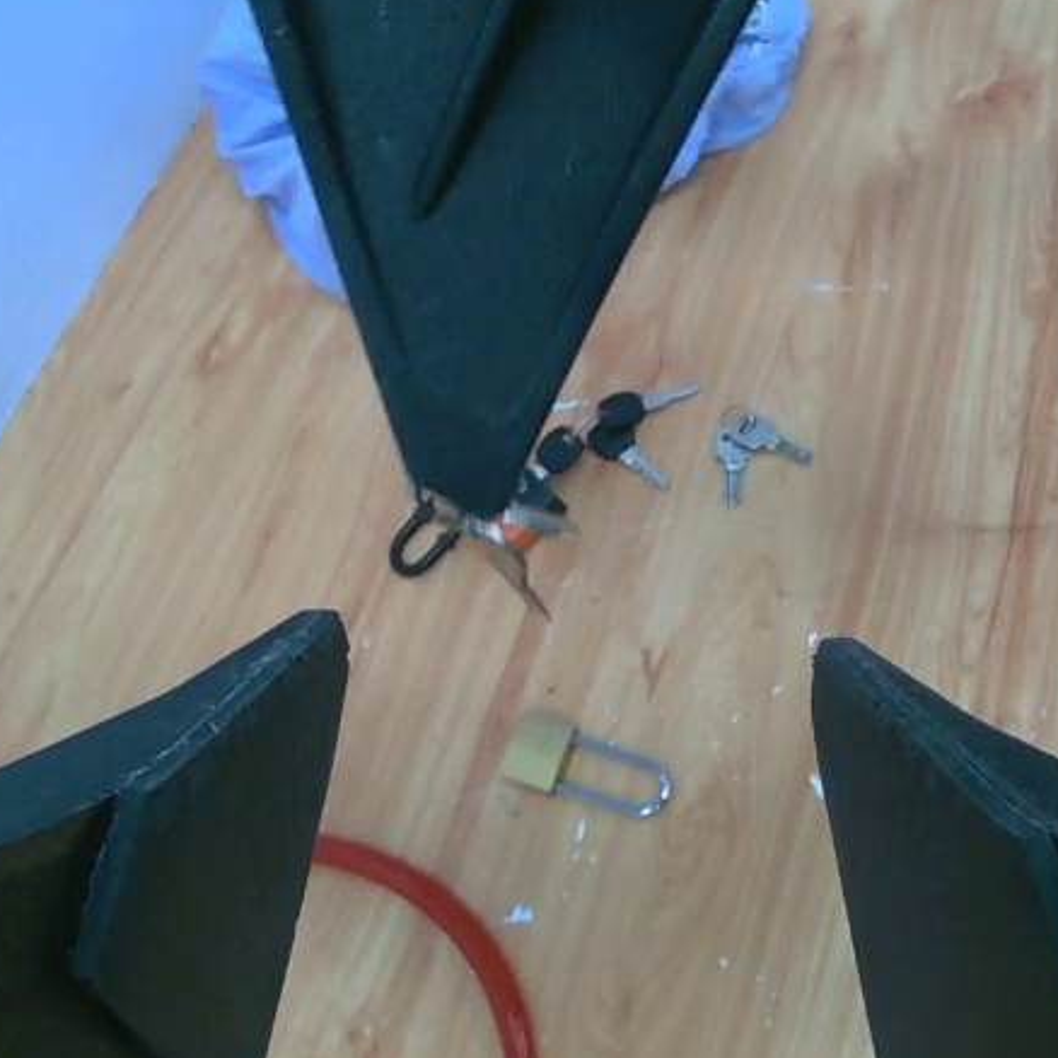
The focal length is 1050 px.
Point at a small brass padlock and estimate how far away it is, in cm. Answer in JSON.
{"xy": [544, 740], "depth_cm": 44.7}
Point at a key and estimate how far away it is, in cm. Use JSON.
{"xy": [609, 438], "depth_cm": 52.0}
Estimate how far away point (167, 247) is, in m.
0.74
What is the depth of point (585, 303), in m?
0.12
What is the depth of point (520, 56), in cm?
11.4
